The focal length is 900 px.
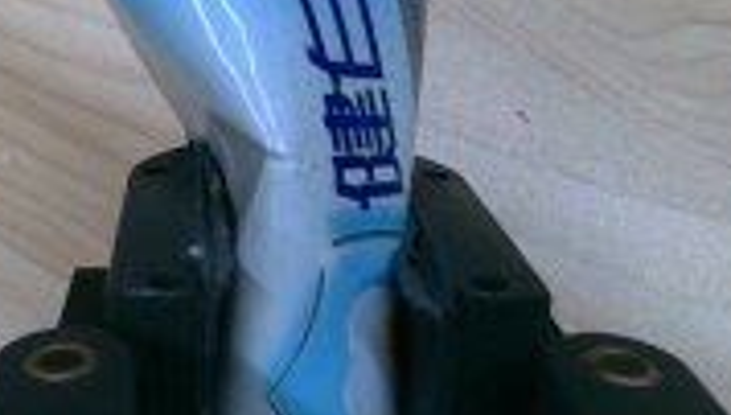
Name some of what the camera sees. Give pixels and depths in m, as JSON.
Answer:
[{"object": "toothpaste tube", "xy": [281, 10], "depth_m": 0.081}]

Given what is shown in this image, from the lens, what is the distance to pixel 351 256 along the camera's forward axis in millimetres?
85

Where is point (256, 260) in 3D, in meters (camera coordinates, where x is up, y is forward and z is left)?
(-0.005, 0.083, 0.010)

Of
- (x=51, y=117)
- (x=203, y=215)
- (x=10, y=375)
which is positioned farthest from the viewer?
(x=51, y=117)

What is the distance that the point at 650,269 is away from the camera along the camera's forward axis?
6.85 inches

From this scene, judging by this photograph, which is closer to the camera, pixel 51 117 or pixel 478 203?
pixel 478 203

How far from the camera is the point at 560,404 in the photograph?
0.074 metres

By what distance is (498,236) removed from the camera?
9.0 cm

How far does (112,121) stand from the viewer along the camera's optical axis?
0.171 meters

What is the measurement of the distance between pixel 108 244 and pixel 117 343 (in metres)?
0.096

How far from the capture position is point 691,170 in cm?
17.9

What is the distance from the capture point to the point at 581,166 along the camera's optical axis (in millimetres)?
177

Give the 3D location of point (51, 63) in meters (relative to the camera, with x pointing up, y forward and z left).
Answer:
(0.029, 0.173, 0.063)

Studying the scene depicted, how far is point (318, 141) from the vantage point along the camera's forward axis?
0.083 meters

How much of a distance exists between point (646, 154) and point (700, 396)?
110mm

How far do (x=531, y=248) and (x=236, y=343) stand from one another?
98mm

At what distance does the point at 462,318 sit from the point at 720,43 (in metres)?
0.129

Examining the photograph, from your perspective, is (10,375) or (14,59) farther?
(14,59)
